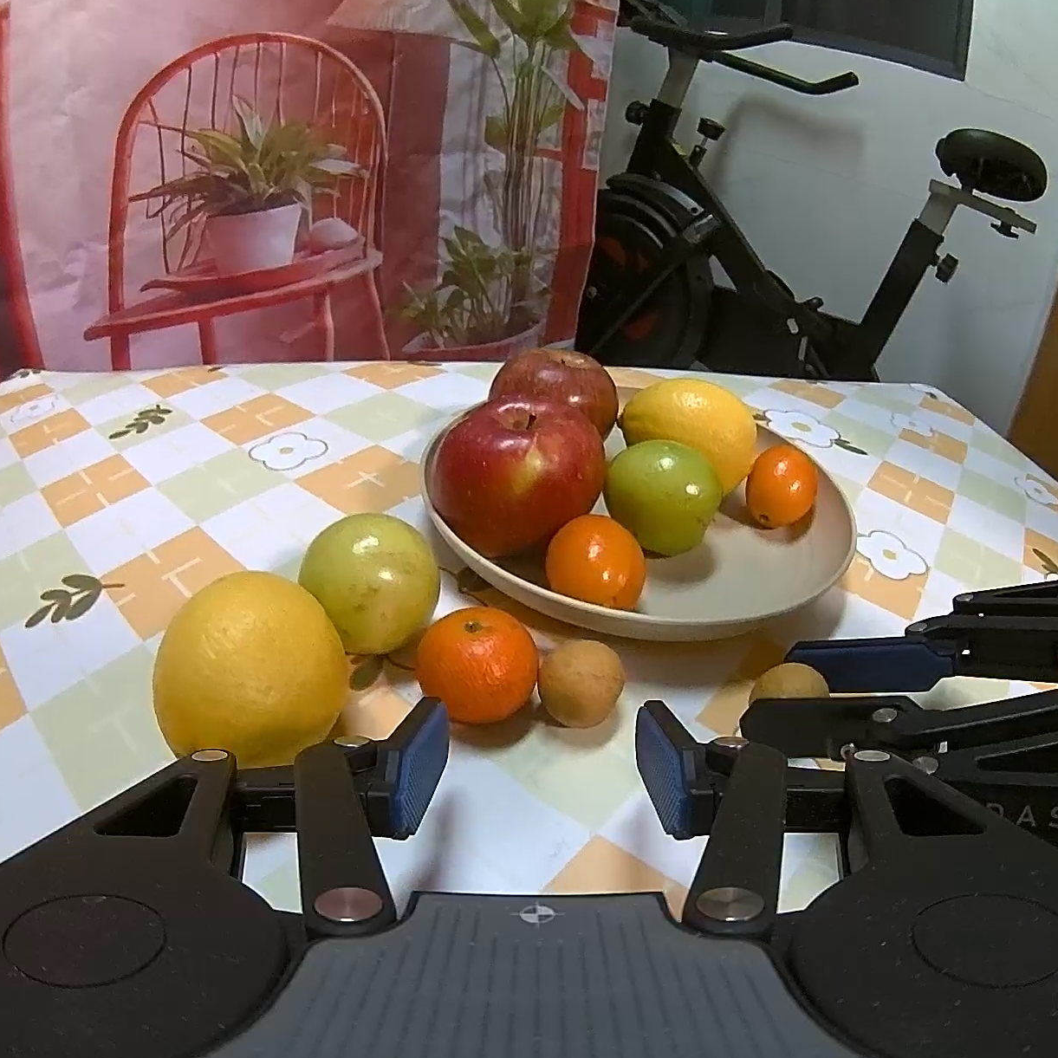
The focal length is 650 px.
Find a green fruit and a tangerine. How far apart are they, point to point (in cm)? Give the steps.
Green fruit: pixel (665, 493), depth ~ 24.4 cm
Tangerine: pixel (477, 661), depth ~ 18.7 cm
Offset across the image ~ 8.6 cm
Depth offset = 24.4 - 18.7 = 5.7 cm
Straight-line distance = sqrt(offset across the image**2 + depth offset**2) = sqrt(8.6**2 + 5.7**2) = 10.3 cm
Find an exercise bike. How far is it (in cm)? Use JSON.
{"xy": [655, 305], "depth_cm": 126.1}
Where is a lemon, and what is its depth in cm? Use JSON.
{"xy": [250, 677], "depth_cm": 14.8}
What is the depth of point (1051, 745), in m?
0.105
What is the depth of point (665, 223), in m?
1.146
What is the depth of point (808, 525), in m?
0.289
